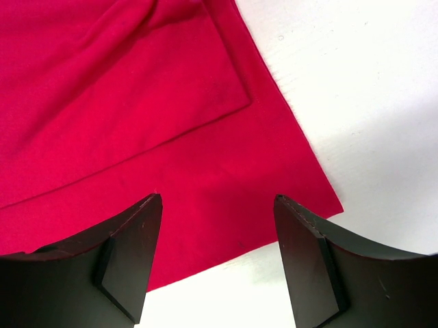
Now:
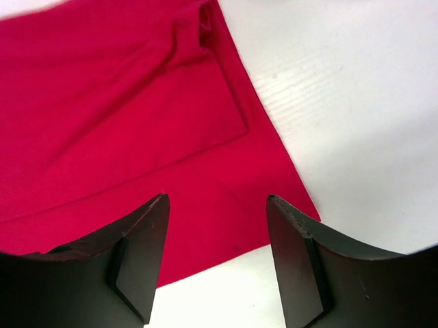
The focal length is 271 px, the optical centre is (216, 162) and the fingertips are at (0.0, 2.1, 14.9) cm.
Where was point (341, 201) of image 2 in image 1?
[368, 190]
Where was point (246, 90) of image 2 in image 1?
[248, 52]
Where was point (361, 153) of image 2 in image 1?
[393, 131]
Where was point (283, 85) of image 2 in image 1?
[293, 48]
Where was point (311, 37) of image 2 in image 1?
out of view
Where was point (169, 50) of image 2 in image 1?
[150, 4]
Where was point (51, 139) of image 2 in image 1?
[19, 119]
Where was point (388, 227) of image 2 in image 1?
[426, 221]
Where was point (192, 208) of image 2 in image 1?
[187, 198]
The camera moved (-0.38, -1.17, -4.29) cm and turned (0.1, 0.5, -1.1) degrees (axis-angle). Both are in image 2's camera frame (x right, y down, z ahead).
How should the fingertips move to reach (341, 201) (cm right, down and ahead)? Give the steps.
Same point in image 1: (368, 190)
Lens distortion: small
Corrected for the turn = (368, 190) rotated by (-0.1, -0.5, 1.1) degrees = (364, 193)
Disparity in x = 364 − 341 = 23 px
Pixels from centre = 364 − 216 = 148 px
Depth = (focal length × move right − pixels from centre × move ahead) / disparity = (271 × (-0.38) − 148 × (-4.29)) / 23 = (-102.98 − (-634.92)) / 23 = 531.94 / 23 = 23.1 cm
Right of the camera = (x − centre x) × depth / focal length = (341 − 216) × 23.1 / 271 = 10.7 cm
Down from the camera = (y − centre y) × depth / focal length = (201 − 162) × 23.1 / 271 = 3.3 cm
From the fingertips = (right, down, depth) − fingertips = (10.7, 3.3, 23.1) − (0.0, 2.1, 14.9) = (10.7, 1.2, 8.2) cm
Would the fingertips close on that exact spot? no
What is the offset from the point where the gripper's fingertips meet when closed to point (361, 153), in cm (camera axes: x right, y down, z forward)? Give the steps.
Same point in image 1: (393, 131)
Lens distortion: small
Corrected for the turn = (393, 131) rotated by (-0.1, -0.5, 1.1) degrees = (390, 135)
Disparity in x = 390 − 361 = 29 px
Pixels from centre = 390 − 216 = 174 px
Depth = (focal length × move right − pixels from centre × move ahead) / disparity = (271 × (-0.38) − 174 × (-4.29)) / 29 = (-102.98 − (-746.46)) / 29 = 643.48 / 29 = 22.2 cm
Right of the camera = (x − centre x) × depth / focal length = (361 − 216) × 22.2 / 271 = 11.9 cm
Down from the camera = (y − centre y) × depth / focal length = (153 − 162) × 22.2 / 271 = -0.7 cm
From the fingertips = (right, down, depth) − fingertips = (11.9, -0.7, 22.2) − (0.0, 2.1, 14.9) = (11.9, -2.8, 7.3) cm
Would the fingertips close on that exact spot? no
